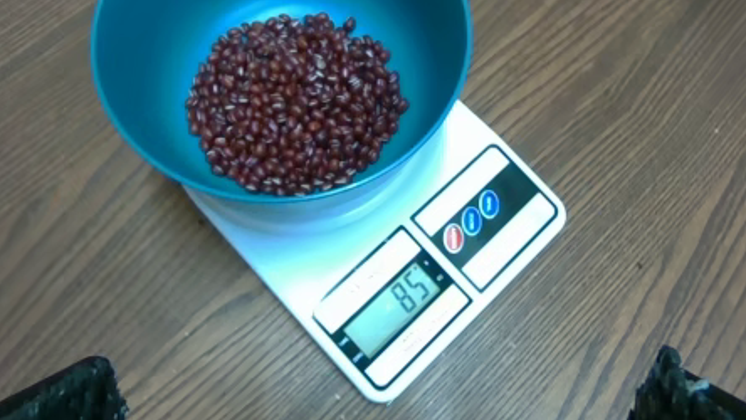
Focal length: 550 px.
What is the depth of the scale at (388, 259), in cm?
30.6
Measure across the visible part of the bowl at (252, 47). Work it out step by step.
Real size: about 16.5 cm
Edge pixels: (91, 47), (471, 47)
Size in the image = 471 - 91 = 380 px
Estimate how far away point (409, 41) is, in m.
0.296
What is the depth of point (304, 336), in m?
0.293
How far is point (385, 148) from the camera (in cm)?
28.6
